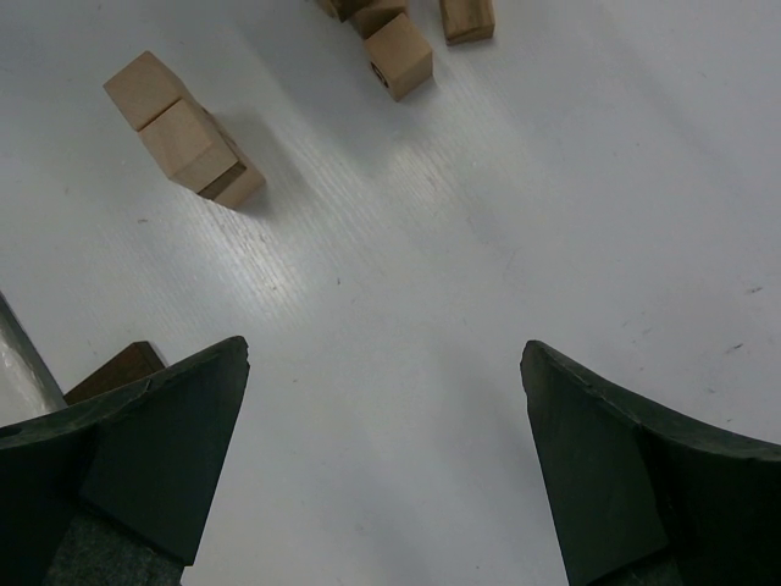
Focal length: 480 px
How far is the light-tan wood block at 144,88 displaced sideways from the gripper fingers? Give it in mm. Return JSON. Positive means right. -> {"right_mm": -124}
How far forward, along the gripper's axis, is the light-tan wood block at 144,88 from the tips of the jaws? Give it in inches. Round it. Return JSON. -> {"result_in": 6}
